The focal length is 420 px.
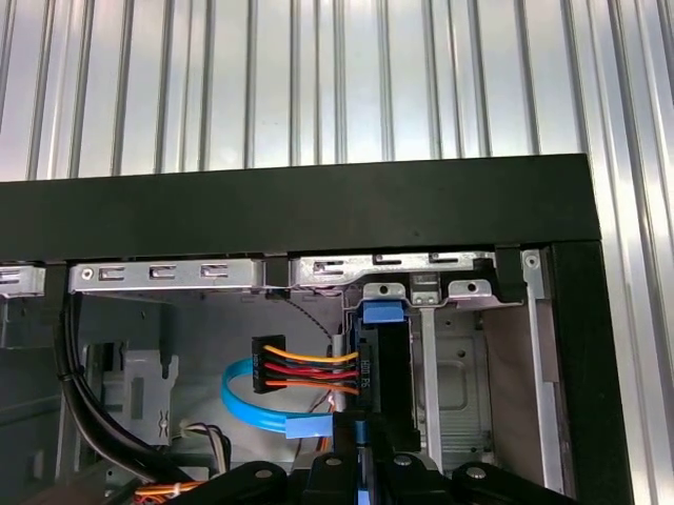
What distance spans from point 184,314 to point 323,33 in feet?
0.911

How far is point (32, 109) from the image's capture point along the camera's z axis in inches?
15.18

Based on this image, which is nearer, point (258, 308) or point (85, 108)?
point (258, 308)

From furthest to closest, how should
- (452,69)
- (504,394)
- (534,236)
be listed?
(452,69), (504,394), (534,236)

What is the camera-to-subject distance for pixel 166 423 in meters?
0.270

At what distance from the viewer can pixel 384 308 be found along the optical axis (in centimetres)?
16.9

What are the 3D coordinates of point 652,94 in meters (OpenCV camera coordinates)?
(0.265, -0.137, 0.346)

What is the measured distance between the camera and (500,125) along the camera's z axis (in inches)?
13.87

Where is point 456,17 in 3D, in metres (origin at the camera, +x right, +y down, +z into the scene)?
(0.107, -0.216, 0.372)

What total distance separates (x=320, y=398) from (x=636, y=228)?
0.286 m

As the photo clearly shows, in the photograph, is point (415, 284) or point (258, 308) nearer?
point (415, 284)

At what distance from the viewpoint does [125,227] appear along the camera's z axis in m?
0.171

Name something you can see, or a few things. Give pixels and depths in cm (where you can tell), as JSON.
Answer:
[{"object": "light blue flat cable", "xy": [257, 411]}, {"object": "metal drive cage", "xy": [454, 369], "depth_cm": 31.6}]

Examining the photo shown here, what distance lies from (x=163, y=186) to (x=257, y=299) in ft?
0.582

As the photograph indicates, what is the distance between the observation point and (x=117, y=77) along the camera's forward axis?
0.386 m

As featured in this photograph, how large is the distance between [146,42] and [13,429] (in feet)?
1.110

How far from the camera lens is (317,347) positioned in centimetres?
32.7

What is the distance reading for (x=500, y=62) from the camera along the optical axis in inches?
14.24
